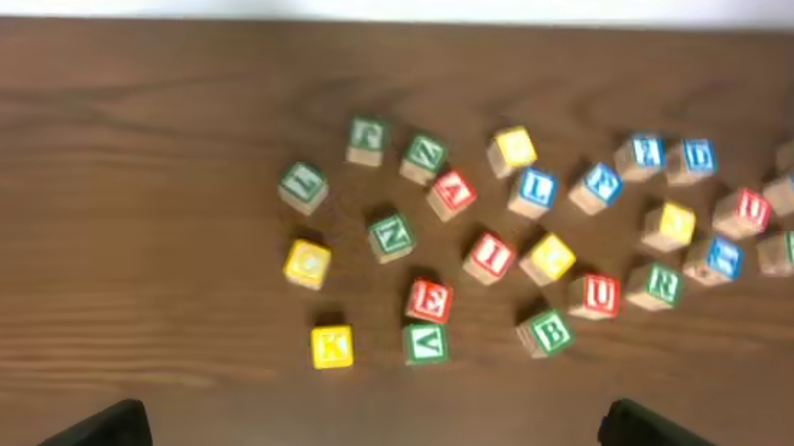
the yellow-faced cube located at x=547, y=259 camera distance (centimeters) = 40
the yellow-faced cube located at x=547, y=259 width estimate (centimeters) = 4
